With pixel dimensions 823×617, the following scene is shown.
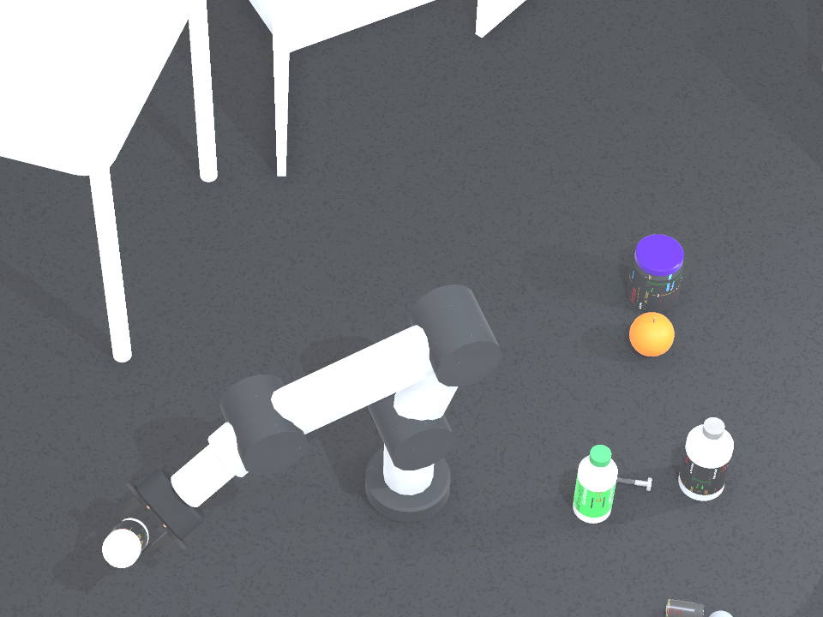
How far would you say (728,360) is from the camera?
134.56 inches

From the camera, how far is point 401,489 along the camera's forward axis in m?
3.201

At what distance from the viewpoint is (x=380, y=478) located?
127.04 inches

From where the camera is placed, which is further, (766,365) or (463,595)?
(766,365)

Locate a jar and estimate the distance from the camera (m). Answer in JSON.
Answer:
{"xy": [656, 273], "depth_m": 3.395}

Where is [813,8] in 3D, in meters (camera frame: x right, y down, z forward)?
(0.696, -0.521, 3.894)

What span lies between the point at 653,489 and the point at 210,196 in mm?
870

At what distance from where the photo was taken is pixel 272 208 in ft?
11.749

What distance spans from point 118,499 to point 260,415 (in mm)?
341

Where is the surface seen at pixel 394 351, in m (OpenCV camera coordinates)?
(-0.022, 0.058, 2.988)

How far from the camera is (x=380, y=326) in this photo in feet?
11.290

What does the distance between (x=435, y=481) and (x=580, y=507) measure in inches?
8.30

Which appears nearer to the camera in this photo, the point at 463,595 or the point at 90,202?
the point at 463,595

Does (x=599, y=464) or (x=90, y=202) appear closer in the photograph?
(x=599, y=464)

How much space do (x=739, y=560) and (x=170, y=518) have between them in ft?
2.660

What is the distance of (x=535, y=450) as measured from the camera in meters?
3.306

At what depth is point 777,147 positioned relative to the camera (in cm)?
369.0

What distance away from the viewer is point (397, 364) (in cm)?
298.6
